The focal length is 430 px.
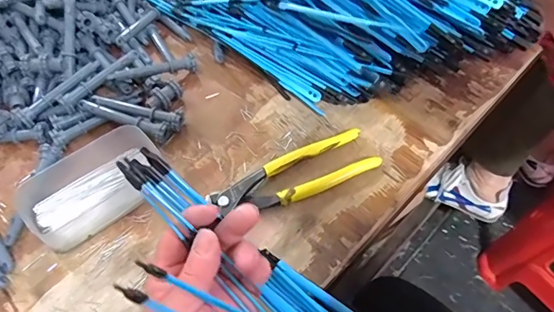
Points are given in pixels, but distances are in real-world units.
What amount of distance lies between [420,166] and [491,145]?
1.865 ft

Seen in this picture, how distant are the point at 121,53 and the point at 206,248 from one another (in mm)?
332

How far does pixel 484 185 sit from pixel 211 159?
0.79 m

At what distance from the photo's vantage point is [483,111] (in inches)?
17.92

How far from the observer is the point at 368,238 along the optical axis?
0.38 metres

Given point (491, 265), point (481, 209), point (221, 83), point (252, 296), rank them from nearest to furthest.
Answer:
point (252, 296)
point (221, 83)
point (481, 209)
point (491, 265)

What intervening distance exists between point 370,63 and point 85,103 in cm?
28.8

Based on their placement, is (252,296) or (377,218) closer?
(252,296)

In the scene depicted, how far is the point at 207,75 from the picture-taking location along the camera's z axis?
1.598 ft

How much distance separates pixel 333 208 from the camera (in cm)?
39.1

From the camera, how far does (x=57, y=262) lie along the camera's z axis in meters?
0.36

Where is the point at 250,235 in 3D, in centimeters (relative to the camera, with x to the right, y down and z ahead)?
(-2.3, 6.9, 37.2)

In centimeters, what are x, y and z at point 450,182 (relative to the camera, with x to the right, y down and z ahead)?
(42.1, 6.4, 104.6)

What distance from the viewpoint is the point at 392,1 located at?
1.368ft

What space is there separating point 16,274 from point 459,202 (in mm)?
953

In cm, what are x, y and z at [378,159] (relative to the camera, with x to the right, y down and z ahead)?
(9.6, 0.4, 41.0)

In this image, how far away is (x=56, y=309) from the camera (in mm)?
343

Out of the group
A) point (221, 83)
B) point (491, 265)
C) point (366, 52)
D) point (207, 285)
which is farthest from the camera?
point (491, 265)

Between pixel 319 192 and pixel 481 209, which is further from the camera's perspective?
pixel 481 209

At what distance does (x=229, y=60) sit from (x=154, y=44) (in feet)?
0.31

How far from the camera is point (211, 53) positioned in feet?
1.68

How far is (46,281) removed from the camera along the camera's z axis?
1.162ft
